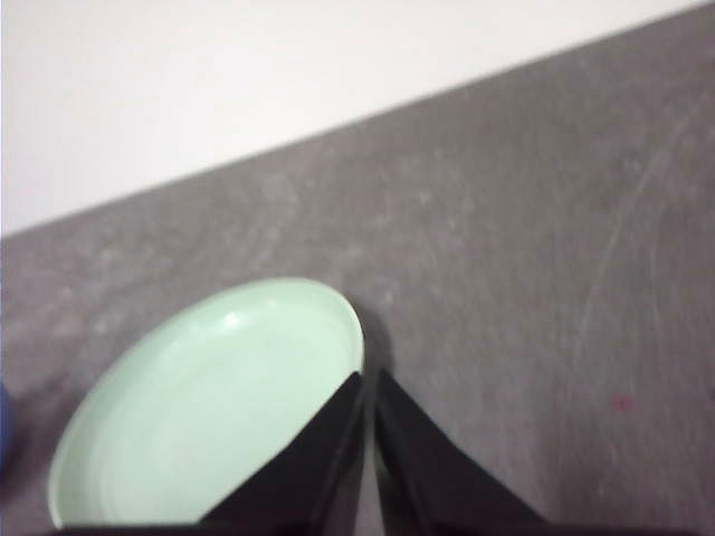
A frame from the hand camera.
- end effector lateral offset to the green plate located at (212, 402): Left by 101mm
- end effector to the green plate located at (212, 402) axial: 172mm
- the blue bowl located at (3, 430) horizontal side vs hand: Left
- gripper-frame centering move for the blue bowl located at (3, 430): Left by 245mm; down by 154mm
